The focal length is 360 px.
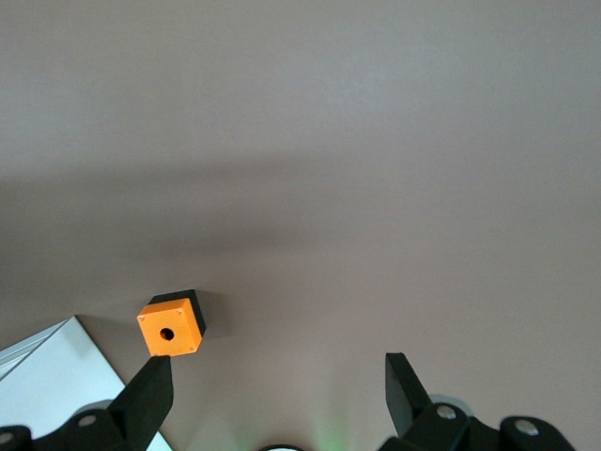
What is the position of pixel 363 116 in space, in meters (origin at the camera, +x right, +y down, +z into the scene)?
(0.086, -0.156, 0.512)

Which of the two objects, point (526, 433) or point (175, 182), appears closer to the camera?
point (526, 433)

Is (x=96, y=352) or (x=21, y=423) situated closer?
(x=21, y=423)

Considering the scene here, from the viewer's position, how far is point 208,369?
0.64m

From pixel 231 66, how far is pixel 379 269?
14.60 inches

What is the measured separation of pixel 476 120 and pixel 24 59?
2.071 ft

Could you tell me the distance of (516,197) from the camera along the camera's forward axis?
21.42 inches

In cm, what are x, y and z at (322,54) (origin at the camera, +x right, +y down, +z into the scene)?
(2.7, -23.2, 48.9)

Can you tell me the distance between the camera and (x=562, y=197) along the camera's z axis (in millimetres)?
543

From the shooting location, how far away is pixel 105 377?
0.60m

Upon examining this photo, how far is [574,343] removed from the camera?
2.021 feet

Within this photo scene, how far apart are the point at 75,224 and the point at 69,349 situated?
0.645ft

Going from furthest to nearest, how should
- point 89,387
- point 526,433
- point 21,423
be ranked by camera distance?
point 89,387 > point 21,423 > point 526,433

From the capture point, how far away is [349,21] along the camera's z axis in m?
0.48

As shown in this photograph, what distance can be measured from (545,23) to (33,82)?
0.70 metres

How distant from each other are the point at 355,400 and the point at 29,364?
51.1 centimetres

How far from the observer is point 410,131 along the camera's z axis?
1.695 feet

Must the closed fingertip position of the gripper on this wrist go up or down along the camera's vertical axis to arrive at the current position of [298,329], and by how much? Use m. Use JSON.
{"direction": "down", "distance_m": 0.112}

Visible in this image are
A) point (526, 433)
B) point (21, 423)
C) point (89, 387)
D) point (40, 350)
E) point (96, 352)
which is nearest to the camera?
point (526, 433)

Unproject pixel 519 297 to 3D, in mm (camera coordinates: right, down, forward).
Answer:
(356, 116, 592)

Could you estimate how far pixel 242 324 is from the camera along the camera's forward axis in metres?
0.61

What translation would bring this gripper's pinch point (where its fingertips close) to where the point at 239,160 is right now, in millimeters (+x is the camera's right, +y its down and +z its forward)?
(-81, -157, 366)

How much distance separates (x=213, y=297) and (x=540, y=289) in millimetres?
534

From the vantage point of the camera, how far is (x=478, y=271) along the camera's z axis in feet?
1.90

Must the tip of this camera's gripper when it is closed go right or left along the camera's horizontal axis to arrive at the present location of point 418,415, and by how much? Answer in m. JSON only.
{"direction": "right", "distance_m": 0.047}

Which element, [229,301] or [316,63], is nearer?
[316,63]

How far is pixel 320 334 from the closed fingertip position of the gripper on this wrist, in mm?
469
